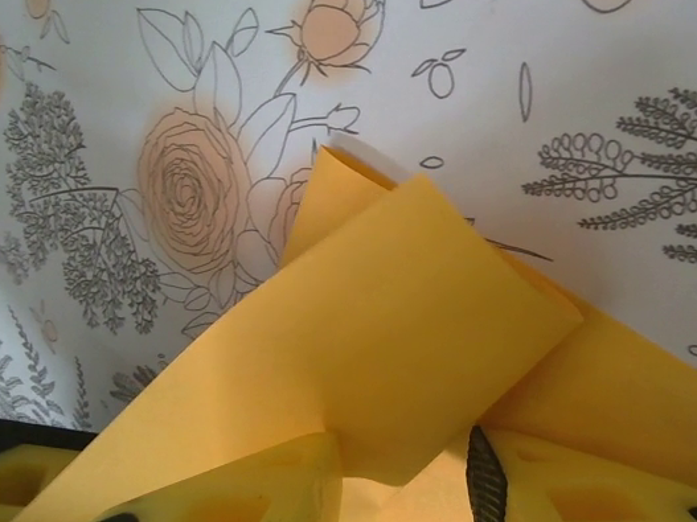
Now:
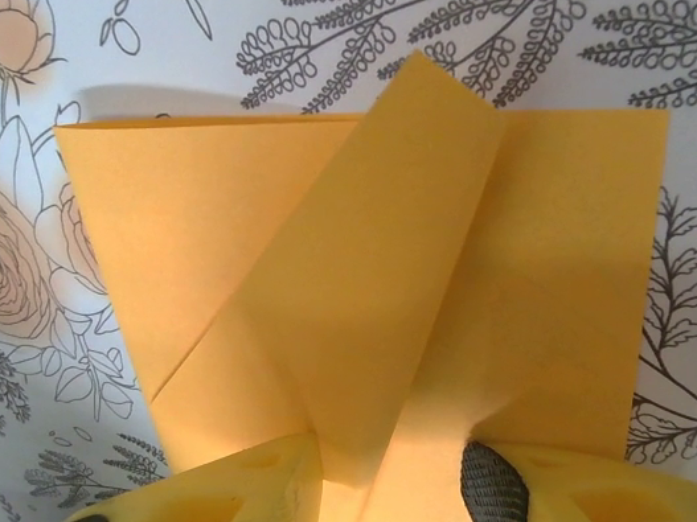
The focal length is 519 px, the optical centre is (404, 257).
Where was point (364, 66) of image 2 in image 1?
[667, 214]
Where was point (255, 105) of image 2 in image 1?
[536, 194]
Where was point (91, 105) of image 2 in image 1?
[371, 119]
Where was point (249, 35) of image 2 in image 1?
[565, 135]
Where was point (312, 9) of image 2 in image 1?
[643, 144]
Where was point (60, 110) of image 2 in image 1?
[338, 108]
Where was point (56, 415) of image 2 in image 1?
[174, 343]
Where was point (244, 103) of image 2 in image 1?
[524, 187]
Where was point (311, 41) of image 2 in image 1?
[626, 169]
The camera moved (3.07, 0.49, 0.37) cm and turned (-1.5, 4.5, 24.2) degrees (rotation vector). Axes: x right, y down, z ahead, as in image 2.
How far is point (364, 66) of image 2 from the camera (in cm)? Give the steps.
Match in image 1: (667, 214)
Lens distortion: small
Corrected for the turn = (667, 214) rotated by (1.5, -4.5, -24.2) degrees = (578, 109)
Parallax in x = 578 - 364 = 214 px
Pixels from centre = 578 - 404 = 174 px
Depth = (focal length · move right - pixels from centre · move ahead) / parallax = (519 · 3.07 - 174 · 0.37) / 214 = (1593.33 - 64.38) / 214 = 1528.95 / 214 = 7.1 cm
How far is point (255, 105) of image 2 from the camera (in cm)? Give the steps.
Match in image 1: (536, 194)
Lens distortion: small
Corrected for the turn = (536, 194) rotated by (1.5, -4.5, -24.2) degrees = (455, 142)
Parallax in x = 455 - 255 = 200 px
Pixels from centre = 455 - 404 = 51 px
Depth = (focal length · move right - pixels from centre · move ahead) / parallax = (519 · 3.07 - 51 · 0.37) / 200 = (1593.33 - 18.87) / 200 = 1574.46 / 200 = 7.9 cm
